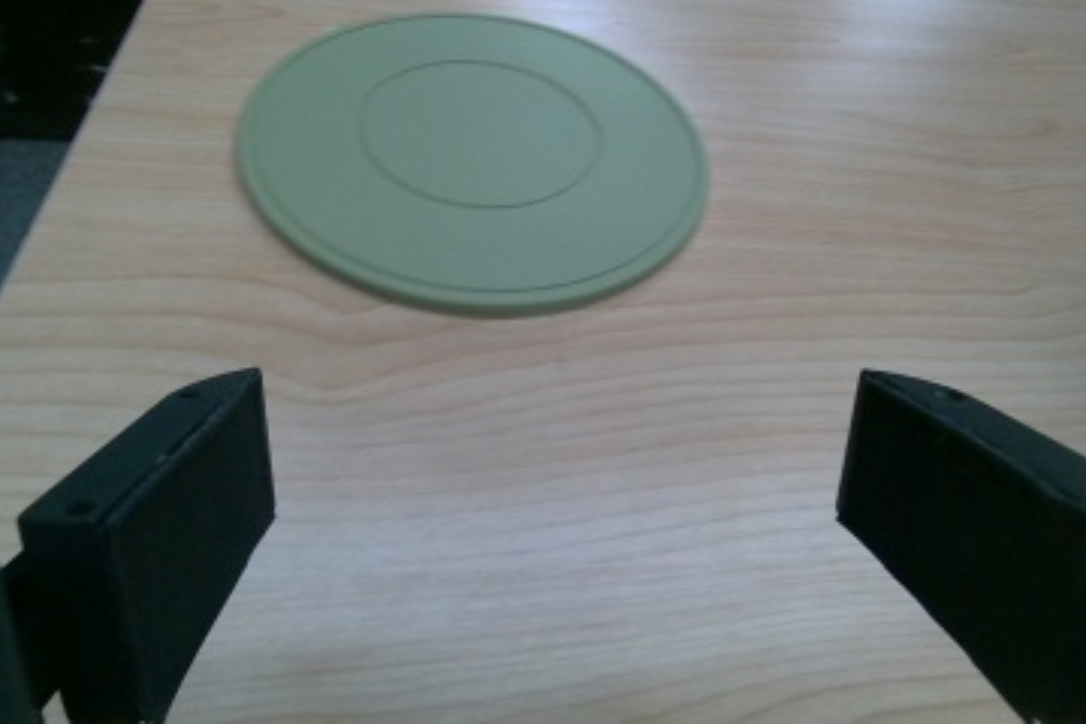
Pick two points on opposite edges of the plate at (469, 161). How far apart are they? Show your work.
True span ≈ 15.3 cm
Edge pixels: (239, 165), (704, 165)
Apparent span = 704 − 239 = 465 px
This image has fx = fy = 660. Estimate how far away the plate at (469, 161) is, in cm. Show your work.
Distance from the camera = focal length × true span / apparent span = 660 × 15.3 / 465 = 21.7 cm
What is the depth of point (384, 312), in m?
0.179
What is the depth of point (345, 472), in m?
0.151
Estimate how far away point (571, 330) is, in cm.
18.2
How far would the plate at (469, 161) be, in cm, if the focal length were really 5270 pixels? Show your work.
Distance from the camera = focal length × true span / apparent span = 5270 × 15.3 / 465 = 173.4 cm
